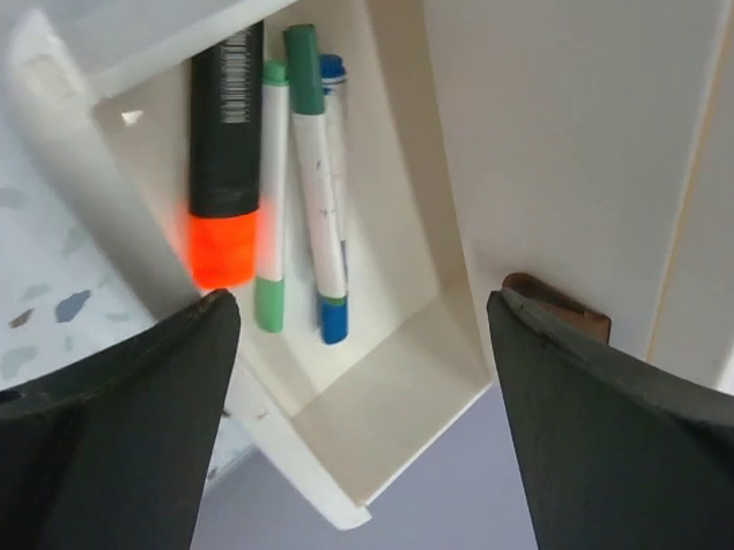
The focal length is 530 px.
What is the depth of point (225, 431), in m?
0.401
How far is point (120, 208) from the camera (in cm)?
11.9
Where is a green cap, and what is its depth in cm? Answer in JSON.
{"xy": [302, 39], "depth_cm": 19.4}
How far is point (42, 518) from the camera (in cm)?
6.4
